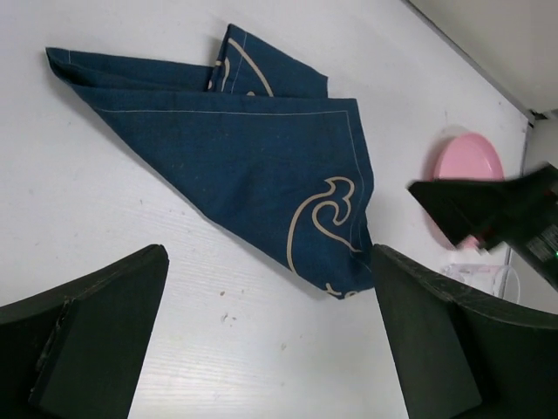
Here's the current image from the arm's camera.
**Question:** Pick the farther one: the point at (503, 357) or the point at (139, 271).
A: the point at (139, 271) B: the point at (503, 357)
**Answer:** A: the point at (139, 271)

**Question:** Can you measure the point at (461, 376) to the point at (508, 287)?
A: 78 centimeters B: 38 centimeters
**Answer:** A: 78 centimeters

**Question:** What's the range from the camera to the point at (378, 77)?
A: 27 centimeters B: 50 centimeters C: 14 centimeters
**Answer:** B: 50 centimeters

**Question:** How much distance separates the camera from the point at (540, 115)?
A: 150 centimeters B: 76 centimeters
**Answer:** B: 76 centimeters

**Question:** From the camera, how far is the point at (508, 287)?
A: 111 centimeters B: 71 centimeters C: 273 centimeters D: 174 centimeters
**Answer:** B: 71 centimeters

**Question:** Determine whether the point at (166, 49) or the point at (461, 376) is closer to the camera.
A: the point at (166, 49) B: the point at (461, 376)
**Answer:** B: the point at (461, 376)

